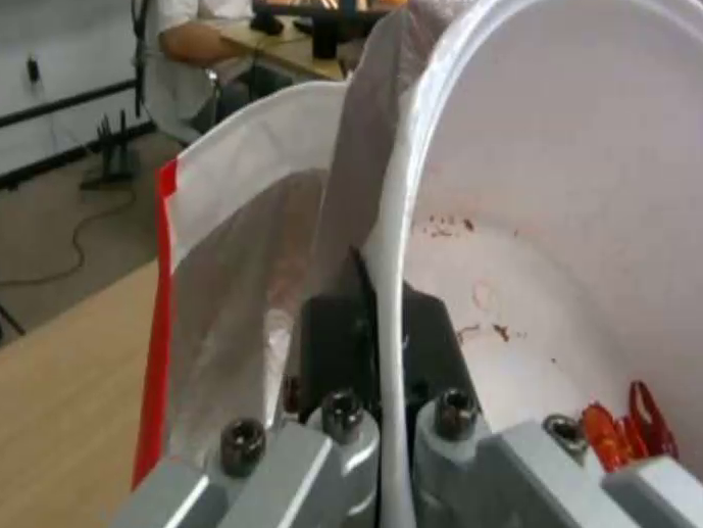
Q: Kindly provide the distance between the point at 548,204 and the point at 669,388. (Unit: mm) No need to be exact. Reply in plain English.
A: Taking depth into account, the point at 548,204 and the point at 669,388 are 83 mm apart.
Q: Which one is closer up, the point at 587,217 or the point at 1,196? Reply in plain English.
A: In the comparison between the point at 587,217 and the point at 1,196, the closer to the camera is the point at 587,217.
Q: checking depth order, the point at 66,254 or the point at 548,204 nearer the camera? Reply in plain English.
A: Weighing the point at 66,254 against the point at 548,204 for camera distance, the nearer is the point at 548,204.
